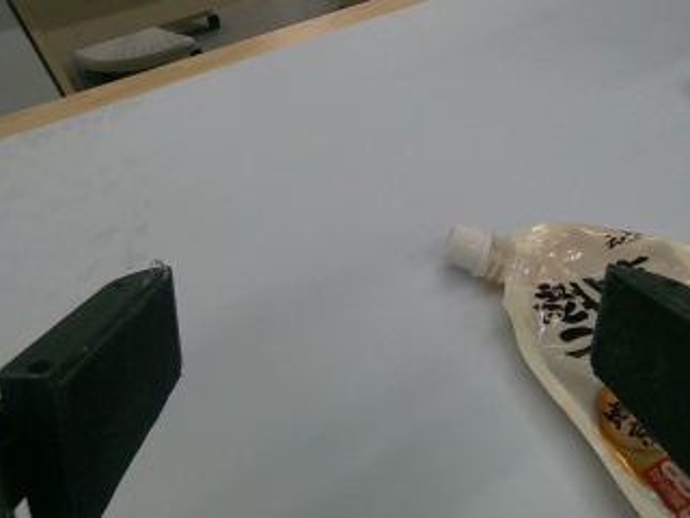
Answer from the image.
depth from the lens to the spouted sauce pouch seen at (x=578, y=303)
0.191 m
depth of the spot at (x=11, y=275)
0.239 m
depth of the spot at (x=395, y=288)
0.212 m
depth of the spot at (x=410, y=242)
0.231 m
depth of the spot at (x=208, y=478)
0.163 m
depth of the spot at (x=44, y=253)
0.247 m
